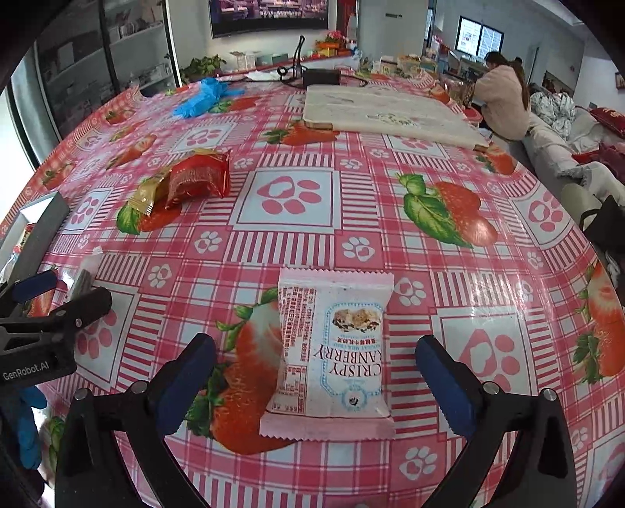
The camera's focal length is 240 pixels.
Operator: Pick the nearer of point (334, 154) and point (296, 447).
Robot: point (296, 447)
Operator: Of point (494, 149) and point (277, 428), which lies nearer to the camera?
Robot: point (277, 428)
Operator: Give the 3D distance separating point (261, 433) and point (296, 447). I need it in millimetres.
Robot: 18 mm
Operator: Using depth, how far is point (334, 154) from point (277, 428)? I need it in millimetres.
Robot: 213 mm
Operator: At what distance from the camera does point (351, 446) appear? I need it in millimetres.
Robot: 86 mm
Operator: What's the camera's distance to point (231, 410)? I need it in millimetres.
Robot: 94 mm
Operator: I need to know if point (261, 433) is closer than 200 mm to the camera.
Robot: yes
